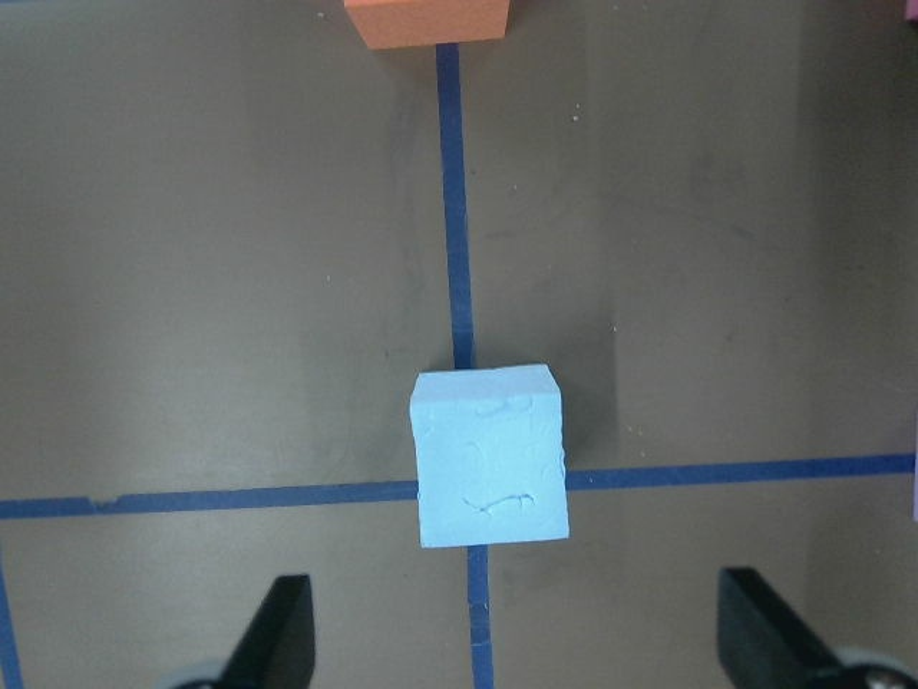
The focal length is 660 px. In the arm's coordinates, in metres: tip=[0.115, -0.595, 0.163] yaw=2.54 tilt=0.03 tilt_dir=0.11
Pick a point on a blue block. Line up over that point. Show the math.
Blue block: pixel (488, 454)
Going straight down, the gripper lands at: (499, 465)
Gap right in the image ≈ -0.004 m
Gap up in the image ≈ 0.004 m
Image right, in the arm's axes = (cos(yaw), sin(yaw)) = (cos(2.54), sin(2.54)) = (-0.824, 0.566)
Image up, in the arm's axes = (-sin(yaw), cos(yaw)) = (-0.566, -0.824)
Move = gap right × image right + gap up × image up = -0.004 × (-0.824, 0.566) + 0.004 × (-0.566, -0.824) = (0.001, -0.006) m
New position = tip + move = (0.115, -0.595) + (0.001, -0.006) = (0.116, -0.601) m
Length of the move = √(0.001² + (-0.006)²) = 0.006 m
Already lined up (within 0.02 m)? 0.006 < 0.02, so yes
